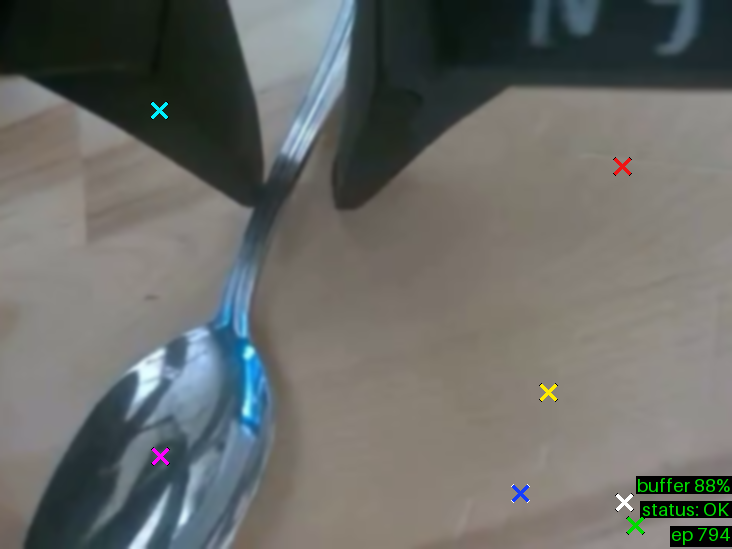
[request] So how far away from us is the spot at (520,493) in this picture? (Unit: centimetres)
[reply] From where the picture was taken, the spot at (520,493) is about 8.8 cm away.
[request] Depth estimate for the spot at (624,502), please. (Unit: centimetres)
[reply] Relative to the camera, the spot at (624,502) sits at a depth of 8.4 cm.
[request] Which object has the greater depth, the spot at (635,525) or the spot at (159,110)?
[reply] Between the spot at (635,525) and the spot at (159,110), the one lying at greater depth is the spot at (635,525).
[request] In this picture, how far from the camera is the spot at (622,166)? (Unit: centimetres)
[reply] Looking through the camera, the spot at (622,166) is about 9.7 cm away.
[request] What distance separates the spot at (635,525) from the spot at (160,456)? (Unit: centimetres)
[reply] The spot at (635,525) and the spot at (160,456) sit about 8.4 cm from each other.
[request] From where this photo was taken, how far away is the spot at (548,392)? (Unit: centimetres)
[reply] The spot at (548,392) sits 9.1 cm from the camera.
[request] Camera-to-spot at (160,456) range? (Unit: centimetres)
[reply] Measured from the camera, the spot at (160,456) is 9.1 cm away.
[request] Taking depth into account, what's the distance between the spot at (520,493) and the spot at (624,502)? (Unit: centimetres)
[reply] The spot at (624,502) lies at a distance from the spot at (520,493) of about 1.7 cm.
